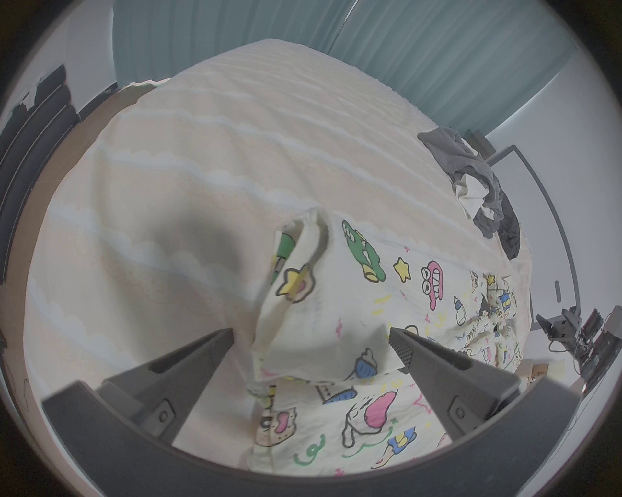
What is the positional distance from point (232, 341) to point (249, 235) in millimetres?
69

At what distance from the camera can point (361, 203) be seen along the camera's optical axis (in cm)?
16.7

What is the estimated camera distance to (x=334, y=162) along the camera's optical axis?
177 millimetres

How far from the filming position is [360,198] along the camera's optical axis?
17.0 cm

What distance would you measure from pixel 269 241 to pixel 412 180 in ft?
0.846

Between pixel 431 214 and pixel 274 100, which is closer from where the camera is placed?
pixel 274 100

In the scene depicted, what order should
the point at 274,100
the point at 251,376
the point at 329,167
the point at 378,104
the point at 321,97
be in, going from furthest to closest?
the point at 378,104
the point at 321,97
the point at 274,100
the point at 329,167
the point at 251,376

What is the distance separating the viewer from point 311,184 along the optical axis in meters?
0.151

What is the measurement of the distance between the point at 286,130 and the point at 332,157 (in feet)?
0.207

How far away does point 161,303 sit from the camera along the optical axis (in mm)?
75

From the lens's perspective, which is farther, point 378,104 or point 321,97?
point 378,104

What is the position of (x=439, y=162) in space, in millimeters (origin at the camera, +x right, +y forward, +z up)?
(359, 365, 240)

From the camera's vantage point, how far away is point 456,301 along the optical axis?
0.160 meters

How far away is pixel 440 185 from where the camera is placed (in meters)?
0.295

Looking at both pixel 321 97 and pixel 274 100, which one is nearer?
pixel 274 100

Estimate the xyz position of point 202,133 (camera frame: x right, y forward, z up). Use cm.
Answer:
(-10.8, 13.0, 11.6)

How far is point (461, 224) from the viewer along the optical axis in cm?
27.0

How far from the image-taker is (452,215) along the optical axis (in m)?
0.262

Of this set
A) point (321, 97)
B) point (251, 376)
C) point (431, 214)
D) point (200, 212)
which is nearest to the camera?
point (251, 376)

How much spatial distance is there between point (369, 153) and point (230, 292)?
9.68 inches

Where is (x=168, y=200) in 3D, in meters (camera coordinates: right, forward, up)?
(-0.104, 0.098, 0.035)

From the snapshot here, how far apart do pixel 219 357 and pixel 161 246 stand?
77mm

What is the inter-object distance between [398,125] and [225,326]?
537 millimetres
